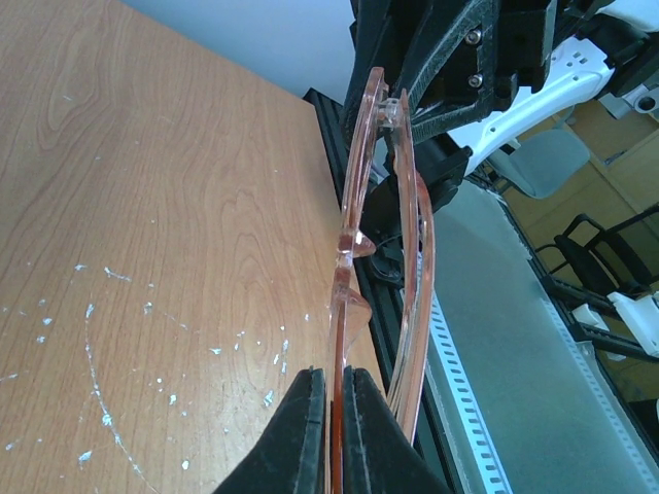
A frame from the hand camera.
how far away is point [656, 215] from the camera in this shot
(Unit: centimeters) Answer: 264.1 cm.
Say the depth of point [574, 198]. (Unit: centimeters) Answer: 316.2 cm.
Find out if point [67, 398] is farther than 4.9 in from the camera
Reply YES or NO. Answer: YES.
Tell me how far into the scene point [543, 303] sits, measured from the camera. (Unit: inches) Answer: 29.7 in.
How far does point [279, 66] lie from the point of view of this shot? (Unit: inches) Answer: 26.5 in.
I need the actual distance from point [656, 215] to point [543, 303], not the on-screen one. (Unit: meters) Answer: 2.613 m.
